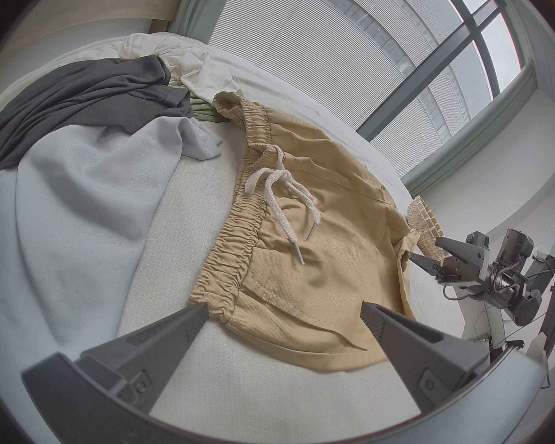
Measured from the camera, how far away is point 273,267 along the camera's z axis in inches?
5.00

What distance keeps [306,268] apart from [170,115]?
194 millimetres

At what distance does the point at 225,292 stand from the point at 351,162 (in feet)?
0.730

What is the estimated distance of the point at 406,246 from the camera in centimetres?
23.5

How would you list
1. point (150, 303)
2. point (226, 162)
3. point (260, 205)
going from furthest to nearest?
point (226, 162) → point (260, 205) → point (150, 303)

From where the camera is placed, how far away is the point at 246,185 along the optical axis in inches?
6.17

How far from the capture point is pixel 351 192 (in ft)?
0.771

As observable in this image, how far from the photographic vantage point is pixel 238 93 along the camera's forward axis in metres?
0.279

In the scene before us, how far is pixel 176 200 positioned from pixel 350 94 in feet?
4.673

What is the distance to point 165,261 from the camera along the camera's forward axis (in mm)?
99

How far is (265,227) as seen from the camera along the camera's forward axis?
0.142 m

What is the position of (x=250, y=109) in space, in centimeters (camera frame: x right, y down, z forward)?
(-3.2, -13.1, 16.8)

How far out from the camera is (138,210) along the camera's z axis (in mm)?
93

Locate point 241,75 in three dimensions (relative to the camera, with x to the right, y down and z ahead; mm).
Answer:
(-107, -427, 376)

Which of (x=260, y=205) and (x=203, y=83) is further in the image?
(x=203, y=83)

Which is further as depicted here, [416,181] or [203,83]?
[416,181]

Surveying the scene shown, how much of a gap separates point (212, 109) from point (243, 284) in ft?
0.803

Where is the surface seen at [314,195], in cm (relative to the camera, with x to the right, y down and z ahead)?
(4.9, -3.6, 21.3)

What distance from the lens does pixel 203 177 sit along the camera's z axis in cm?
15.2

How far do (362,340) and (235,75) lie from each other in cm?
60.3

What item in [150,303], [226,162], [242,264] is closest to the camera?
[150,303]

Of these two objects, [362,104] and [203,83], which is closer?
[203,83]

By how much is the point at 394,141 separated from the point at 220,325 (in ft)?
5.585
